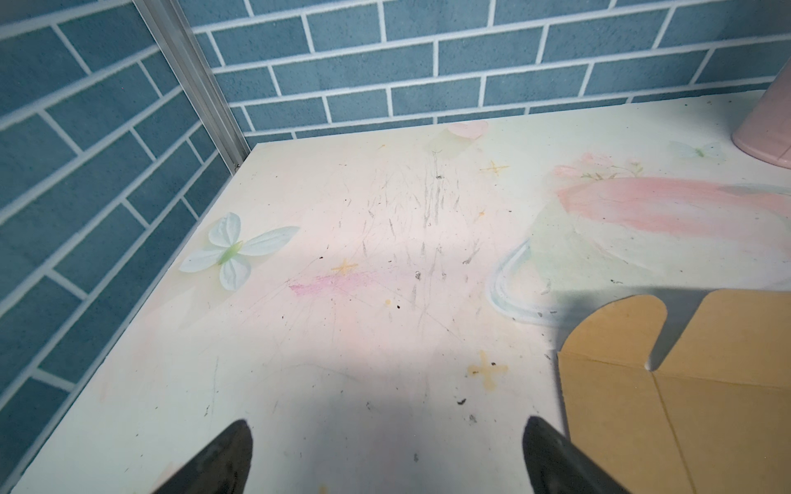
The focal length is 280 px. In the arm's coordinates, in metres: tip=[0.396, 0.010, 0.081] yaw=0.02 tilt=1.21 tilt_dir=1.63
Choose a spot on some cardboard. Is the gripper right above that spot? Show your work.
Cardboard: at (685, 427)
Going straight down, the gripper lands at: (398, 472)
Offset right in the picture ~ 0.152 m
Offset up in the picture ~ 0.013 m
Picture right, in the arm's axes = (cos(yaw), sin(yaw)) = (cos(0.02), sin(0.02)) = (1.000, 0.020)
Picture up, in the arm's axes = (-sin(yaw), cos(yaw)) = (-0.020, 1.000)
Move = offset right * picture right + offset up * picture up = 0.152 * (1.000, 0.020) + 0.013 * (-0.020, 1.000) = (0.152, 0.016) m
New position = tip + move = (0.396, 0.010) + (0.152, 0.016) = (0.548, 0.026) m
Length of the move = sqrt(0.152**2 + 0.016**2) = 0.153 m
Lined up (within 0.02 m)? 0.153 >= 0.02, so no
